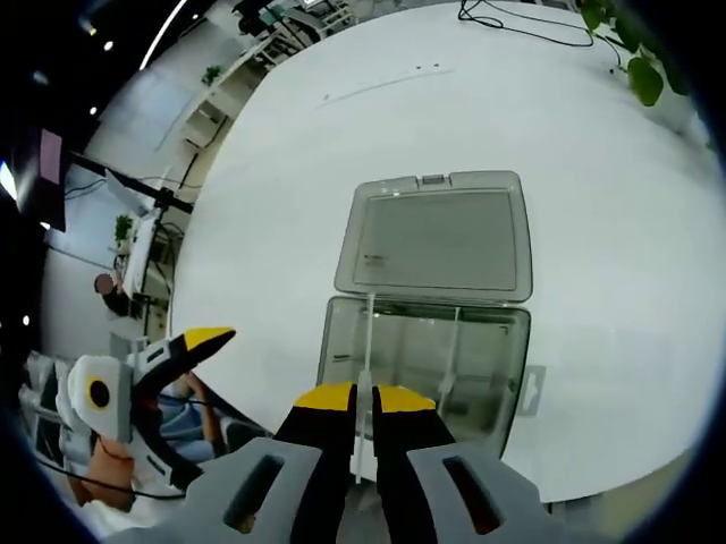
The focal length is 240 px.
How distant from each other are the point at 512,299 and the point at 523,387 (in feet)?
0.201

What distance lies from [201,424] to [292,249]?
0.791m

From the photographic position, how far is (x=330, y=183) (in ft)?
1.006

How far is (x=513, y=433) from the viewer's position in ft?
0.470

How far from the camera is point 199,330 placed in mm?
168

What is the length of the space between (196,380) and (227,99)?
3808 millimetres

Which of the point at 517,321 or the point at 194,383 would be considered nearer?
the point at 517,321

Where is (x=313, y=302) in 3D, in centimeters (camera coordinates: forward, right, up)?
(27.1, -5.8, -2.8)

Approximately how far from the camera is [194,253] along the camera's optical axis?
0.492 meters

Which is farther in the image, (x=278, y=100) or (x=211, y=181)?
(x=211, y=181)

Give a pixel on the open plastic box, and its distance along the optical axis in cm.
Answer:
[499,397], 15.9 cm

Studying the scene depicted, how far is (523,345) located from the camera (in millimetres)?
130

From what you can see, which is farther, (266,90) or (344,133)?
(266,90)

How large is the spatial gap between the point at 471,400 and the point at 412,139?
293mm

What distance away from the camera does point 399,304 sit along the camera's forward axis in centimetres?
21.1

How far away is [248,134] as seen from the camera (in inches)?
20.71

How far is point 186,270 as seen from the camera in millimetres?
498

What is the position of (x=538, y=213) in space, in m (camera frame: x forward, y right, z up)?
(0.176, 0.163, 0.060)

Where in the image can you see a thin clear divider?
[366,340]
